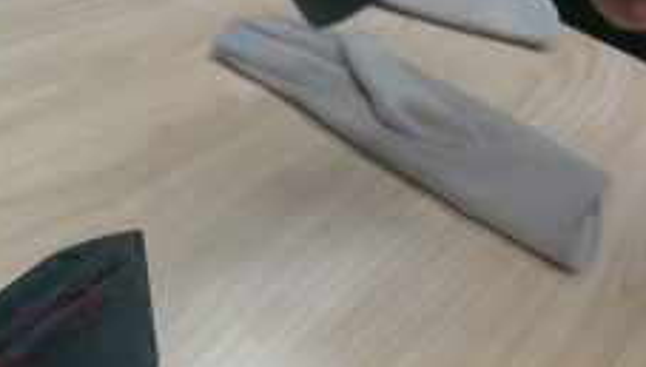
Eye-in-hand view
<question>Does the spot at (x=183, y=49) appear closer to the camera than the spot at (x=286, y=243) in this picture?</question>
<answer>Nope</answer>
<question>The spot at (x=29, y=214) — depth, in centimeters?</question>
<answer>~26.6cm</answer>
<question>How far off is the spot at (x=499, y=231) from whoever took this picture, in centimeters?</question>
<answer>~28.9cm</answer>
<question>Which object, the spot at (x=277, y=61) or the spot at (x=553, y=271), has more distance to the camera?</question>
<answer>The spot at (x=277, y=61)</answer>
